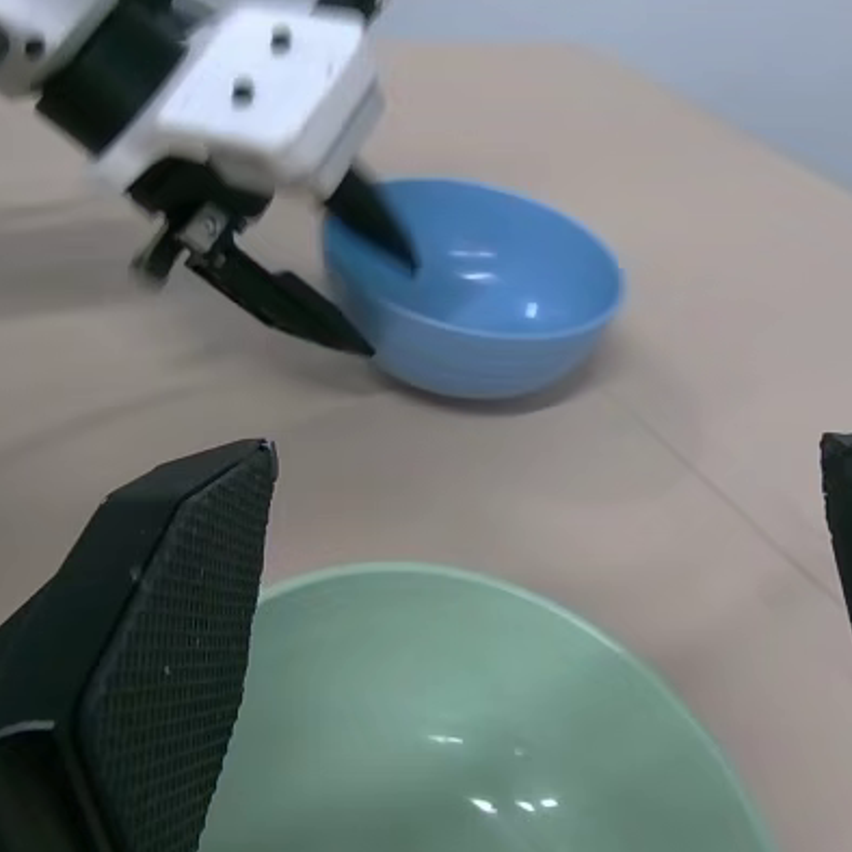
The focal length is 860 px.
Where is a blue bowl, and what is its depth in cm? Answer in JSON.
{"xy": [494, 297], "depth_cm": 40.1}
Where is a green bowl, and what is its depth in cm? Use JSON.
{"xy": [457, 738], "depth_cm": 22.4}
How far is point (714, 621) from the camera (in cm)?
29.0
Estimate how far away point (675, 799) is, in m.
0.197
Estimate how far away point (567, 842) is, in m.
0.212
